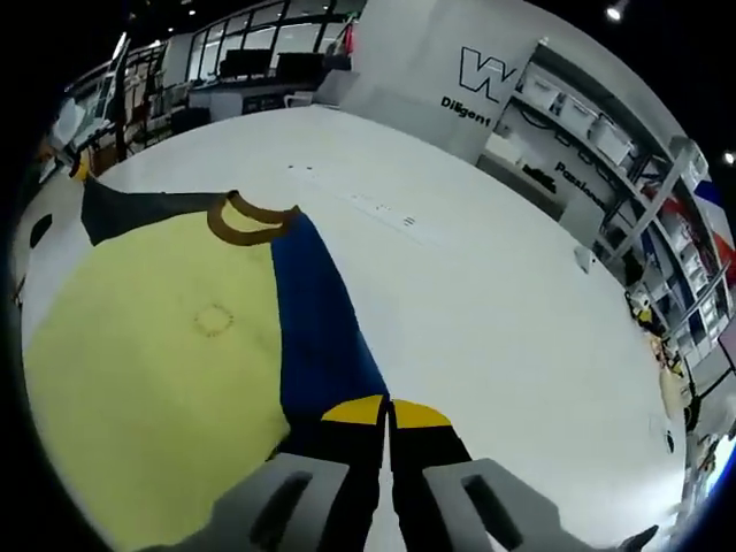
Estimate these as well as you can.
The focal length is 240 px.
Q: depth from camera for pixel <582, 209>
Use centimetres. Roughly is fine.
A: Approximately 126 centimetres
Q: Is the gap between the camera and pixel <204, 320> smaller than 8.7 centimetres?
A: No
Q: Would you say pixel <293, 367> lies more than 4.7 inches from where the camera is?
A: Yes
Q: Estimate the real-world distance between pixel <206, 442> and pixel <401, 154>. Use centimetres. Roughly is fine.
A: Approximately 65 centimetres
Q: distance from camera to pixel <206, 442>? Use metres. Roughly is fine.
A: Approximately 0.10 metres
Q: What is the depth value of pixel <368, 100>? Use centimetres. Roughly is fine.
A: Approximately 85 centimetres
